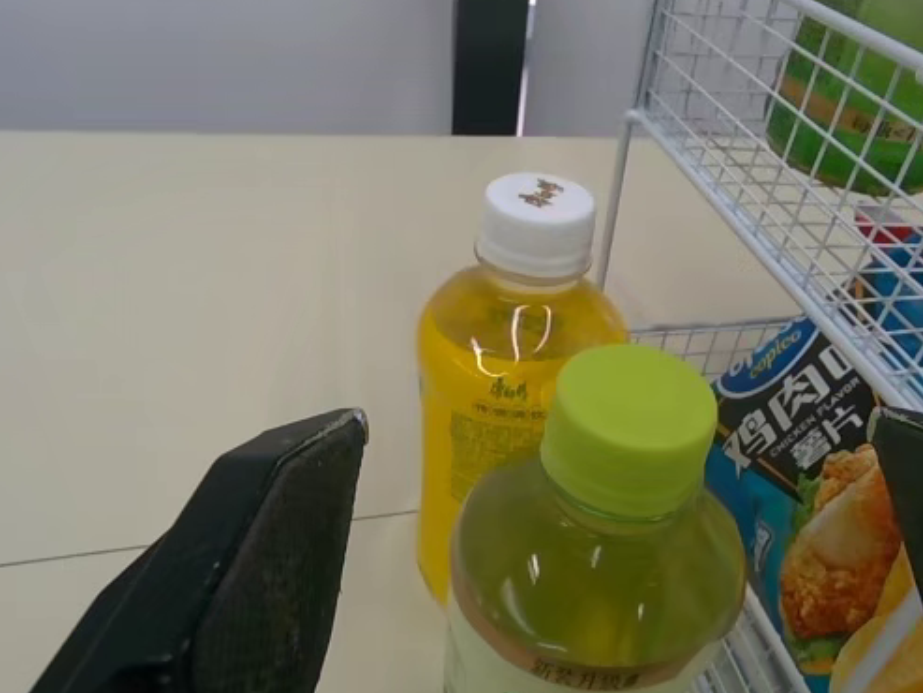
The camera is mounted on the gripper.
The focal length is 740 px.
Give me the signed offset of the yellow bottle from the camera along each of the axes x right, y up, z backward, in mm. Answer: (-16, 11, -196)
